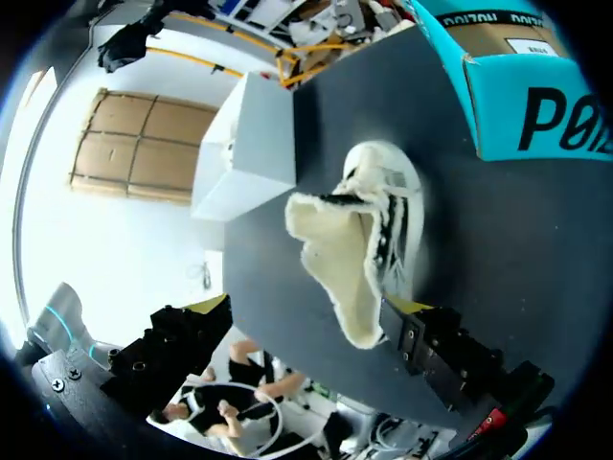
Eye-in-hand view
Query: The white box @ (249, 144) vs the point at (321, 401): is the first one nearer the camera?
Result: Yes.
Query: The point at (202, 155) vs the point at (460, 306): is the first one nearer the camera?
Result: No.
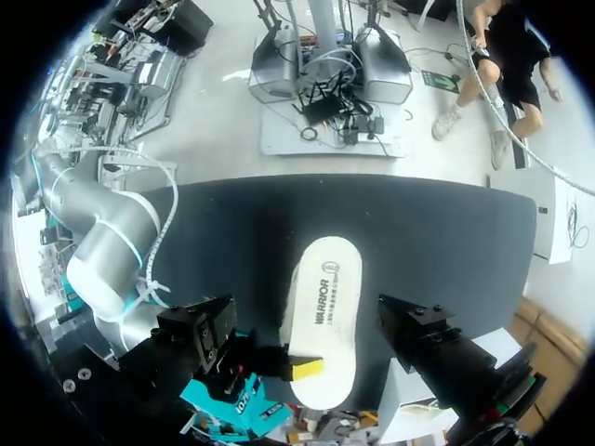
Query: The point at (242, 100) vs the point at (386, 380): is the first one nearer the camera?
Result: No.
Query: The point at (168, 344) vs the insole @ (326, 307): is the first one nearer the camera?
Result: Yes.
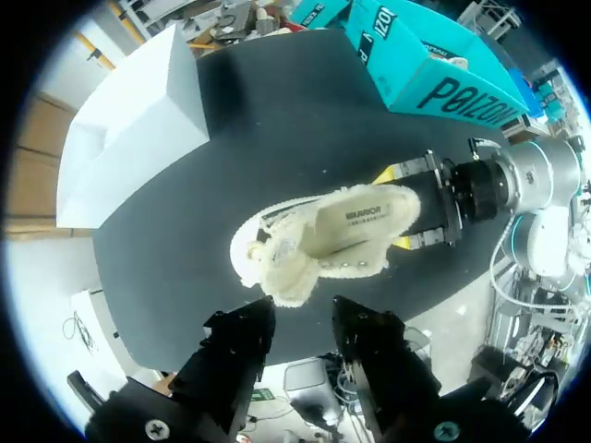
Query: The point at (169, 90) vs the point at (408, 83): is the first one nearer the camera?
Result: Yes.
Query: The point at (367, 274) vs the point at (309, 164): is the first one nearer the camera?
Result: Yes.
